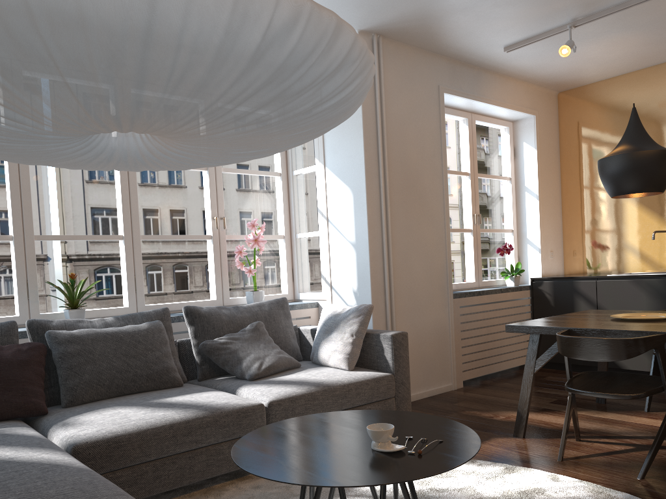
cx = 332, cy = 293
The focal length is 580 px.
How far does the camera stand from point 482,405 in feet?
14.1

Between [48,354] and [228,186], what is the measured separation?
5141cm

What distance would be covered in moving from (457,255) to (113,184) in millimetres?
30858

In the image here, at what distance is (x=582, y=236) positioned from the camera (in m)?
5.90

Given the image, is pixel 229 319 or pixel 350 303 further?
pixel 350 303

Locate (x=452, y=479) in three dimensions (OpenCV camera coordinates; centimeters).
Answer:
(58, 91, 280)

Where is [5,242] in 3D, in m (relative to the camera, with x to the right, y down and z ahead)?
(-28.80, -4.40, 50.58)

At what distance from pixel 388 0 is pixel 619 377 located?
2707mm

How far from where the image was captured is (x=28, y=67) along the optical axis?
1125 millimetres

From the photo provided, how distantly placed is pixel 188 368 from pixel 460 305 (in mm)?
2384

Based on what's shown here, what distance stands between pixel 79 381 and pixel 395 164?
8.89 ft

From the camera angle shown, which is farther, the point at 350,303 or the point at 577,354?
the point at 350,303

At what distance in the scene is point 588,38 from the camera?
4.54m

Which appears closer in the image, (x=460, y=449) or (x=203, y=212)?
(x=460, y=449)

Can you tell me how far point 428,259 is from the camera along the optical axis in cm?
466

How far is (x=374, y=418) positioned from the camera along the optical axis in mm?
2269

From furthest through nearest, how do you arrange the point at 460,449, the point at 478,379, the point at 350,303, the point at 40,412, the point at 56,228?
the point at 56,228 → the point at 478,379 → the point at 350,303 → the point at 40,412 → the point at 460,449

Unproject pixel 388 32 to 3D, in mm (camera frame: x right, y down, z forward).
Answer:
(408, -1915, 4224)

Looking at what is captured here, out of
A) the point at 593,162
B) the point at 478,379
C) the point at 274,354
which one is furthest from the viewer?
the point at 593,162

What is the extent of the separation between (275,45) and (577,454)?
9.04ft

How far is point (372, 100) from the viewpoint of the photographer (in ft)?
14.0

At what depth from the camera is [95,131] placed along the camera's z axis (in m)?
1.47

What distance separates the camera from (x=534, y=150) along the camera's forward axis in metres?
5.74
